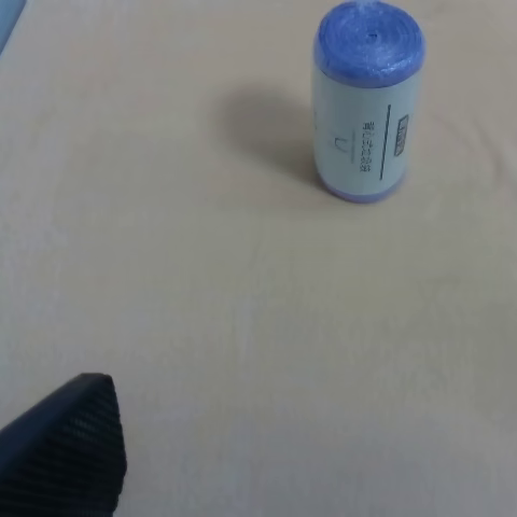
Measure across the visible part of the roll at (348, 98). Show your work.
Real span ≈ 5.9 cm
Edges: (313, 93), (413, 109)
Span in the image = √((413 − 313)² + (109 − 93)²) = 101 px
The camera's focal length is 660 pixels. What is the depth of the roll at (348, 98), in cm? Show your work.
Distance = focal length × real span ÷ span in the image = 660 × 5.9 ÷ 101 = 38.6 cm
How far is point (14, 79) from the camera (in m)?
0.488
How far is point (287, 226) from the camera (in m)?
0.433
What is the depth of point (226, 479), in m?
0.345
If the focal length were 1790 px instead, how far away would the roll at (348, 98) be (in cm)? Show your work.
Distance = focal length × real span ÷ span in the image = 1790 × 5.9 ÷ 101 = 104.6 cm
